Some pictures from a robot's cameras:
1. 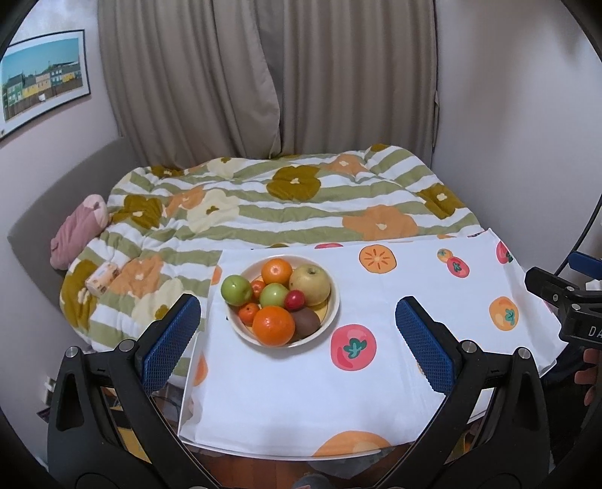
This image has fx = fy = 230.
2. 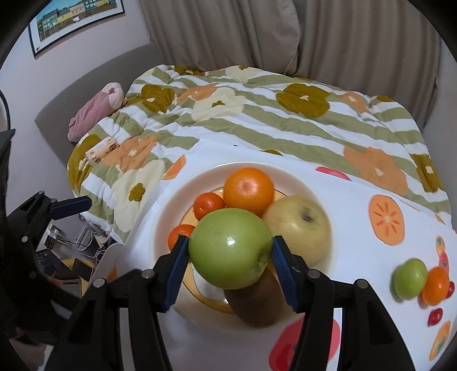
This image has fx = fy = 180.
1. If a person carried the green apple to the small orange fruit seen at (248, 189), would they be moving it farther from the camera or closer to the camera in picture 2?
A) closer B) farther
B
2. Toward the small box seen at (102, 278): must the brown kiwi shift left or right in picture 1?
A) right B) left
B
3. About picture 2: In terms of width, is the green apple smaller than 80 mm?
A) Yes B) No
A
